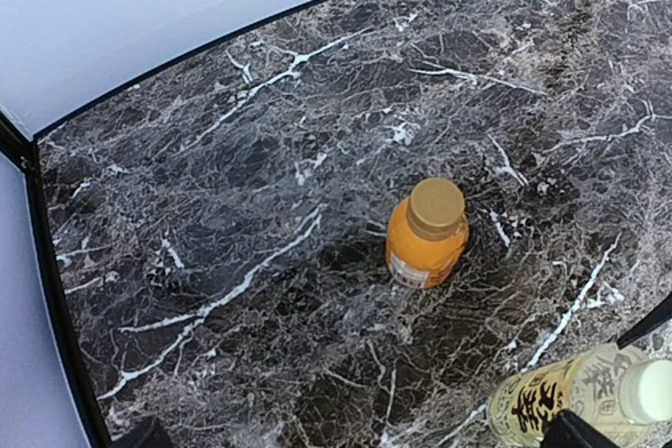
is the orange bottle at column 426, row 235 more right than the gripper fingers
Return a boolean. true
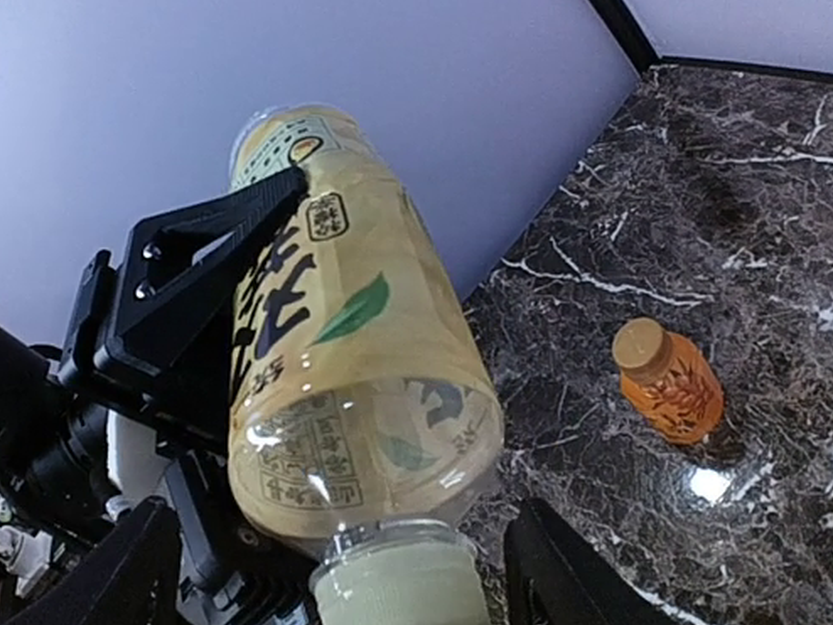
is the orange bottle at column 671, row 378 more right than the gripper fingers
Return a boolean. true
